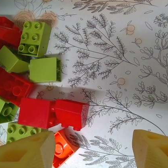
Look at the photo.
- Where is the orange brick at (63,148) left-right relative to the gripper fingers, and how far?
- 3.5cm left
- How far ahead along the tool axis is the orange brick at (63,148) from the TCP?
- roughly 6.1cm
